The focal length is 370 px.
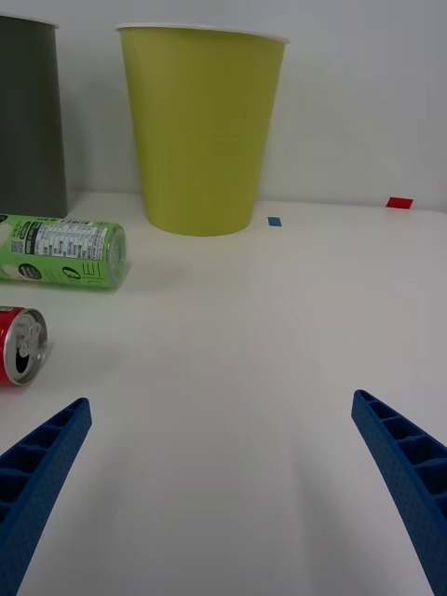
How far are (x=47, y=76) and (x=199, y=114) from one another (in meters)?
0.19

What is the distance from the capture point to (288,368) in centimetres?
28.6

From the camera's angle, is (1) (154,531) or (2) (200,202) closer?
(1) (154,531)

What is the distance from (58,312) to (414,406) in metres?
0.30

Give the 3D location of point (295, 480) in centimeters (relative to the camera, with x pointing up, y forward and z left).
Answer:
(-10.4, 20.8, -4.2)

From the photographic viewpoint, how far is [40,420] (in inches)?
9.13

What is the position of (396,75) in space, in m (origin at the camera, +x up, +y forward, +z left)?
(0.336, 0.544, -0.262)

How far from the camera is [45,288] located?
1.186ft

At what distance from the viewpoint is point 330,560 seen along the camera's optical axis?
0.573 ft

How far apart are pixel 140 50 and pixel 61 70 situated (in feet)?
0.75

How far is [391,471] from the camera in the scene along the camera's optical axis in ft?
0.37

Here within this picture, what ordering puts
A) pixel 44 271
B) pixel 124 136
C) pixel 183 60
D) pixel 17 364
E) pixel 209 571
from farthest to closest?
pixel 124 136
pixel 183 60
pixel 44 271
pixel 17 364
pixel 209 571

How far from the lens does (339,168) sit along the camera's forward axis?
0.62 m

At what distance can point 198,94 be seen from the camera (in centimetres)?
38.9

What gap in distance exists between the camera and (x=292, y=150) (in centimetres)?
60.4

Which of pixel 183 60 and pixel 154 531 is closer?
pixel 154 531

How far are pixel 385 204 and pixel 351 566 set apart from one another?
614mm

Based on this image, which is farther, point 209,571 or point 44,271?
point 44,271

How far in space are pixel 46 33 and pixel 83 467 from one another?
0.45 metres

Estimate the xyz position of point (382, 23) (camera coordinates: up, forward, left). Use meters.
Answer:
(0.387, 0.509, -0.225)

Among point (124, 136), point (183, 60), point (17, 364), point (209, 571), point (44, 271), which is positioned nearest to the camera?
point (209, 571)

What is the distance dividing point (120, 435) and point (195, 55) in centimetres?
36.1

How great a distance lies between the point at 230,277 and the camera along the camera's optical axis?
15.93 inches
